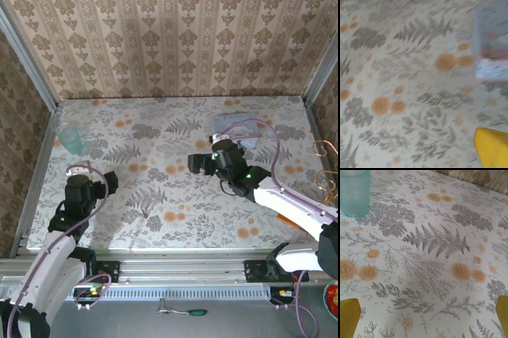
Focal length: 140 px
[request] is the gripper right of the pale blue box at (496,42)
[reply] No.
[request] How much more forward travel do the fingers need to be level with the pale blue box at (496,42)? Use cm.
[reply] 14.6 cm.
